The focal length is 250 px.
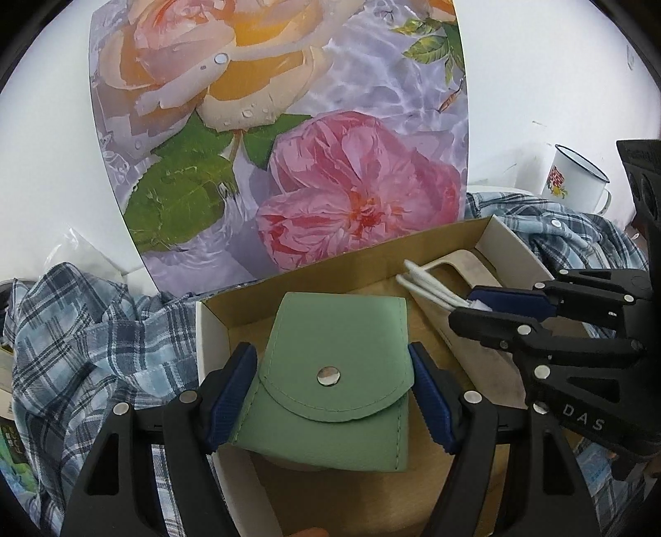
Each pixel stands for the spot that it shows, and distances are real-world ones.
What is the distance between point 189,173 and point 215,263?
0.076 m

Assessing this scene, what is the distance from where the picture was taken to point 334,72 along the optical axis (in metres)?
0.129

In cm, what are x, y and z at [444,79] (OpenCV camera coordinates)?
(9.1, -15.9, 14.0)

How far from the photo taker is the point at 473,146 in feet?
0.870

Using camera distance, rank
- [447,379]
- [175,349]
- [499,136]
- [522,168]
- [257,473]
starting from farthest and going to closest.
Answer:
1. [522,168]
2. [499,136]
3. [175,349]
4. [257,473]
5. [447,379]

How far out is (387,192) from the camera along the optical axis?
0.190 metres

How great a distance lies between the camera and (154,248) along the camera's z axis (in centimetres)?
17.0

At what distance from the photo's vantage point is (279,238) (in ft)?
0.635

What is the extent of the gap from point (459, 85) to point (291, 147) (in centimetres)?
15.1

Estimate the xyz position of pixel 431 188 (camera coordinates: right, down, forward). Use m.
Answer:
(0.087, -0.077, 0.196)

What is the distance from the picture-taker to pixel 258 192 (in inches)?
6.66

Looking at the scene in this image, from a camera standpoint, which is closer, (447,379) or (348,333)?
(447,379)

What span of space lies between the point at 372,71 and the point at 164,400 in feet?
0.891

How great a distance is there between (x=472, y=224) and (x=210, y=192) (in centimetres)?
20.4

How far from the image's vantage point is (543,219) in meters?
0.192

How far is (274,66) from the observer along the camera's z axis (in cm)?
11.9

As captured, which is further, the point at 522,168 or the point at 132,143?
the point at 522,168

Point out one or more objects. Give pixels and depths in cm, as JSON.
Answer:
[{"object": "box", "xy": [211, 326], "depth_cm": 14.4}]
